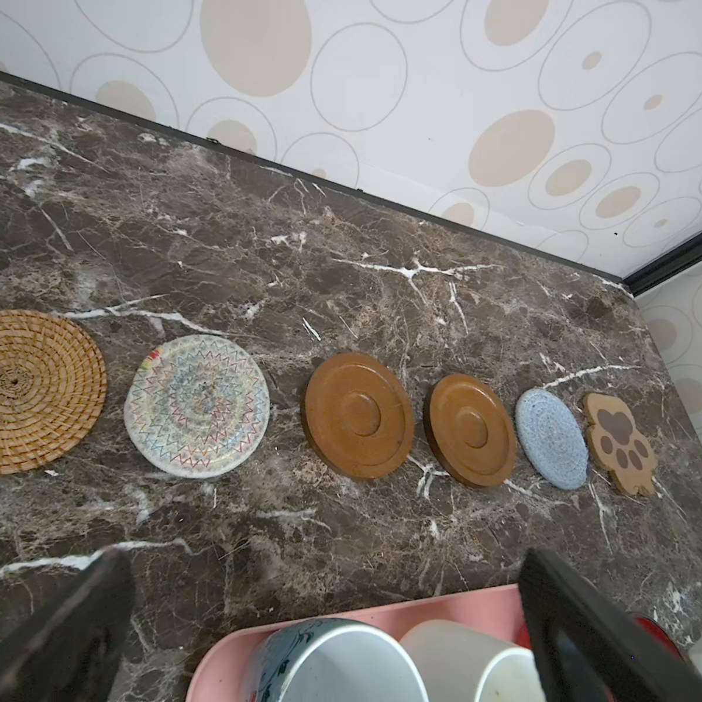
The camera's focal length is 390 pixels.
In the wrist camera frame, the gripper points at the light blue cup by going down.
The Euclidean distance from the gripper fingertips to the rattan coaster at <3, 393> is 26.3 cm.
Seen from the wrist camera, the light blue cup is offset from the fingertips by 0.3 cm right.
The camera's distance to the light blue cup comes out to 23.3 cm.
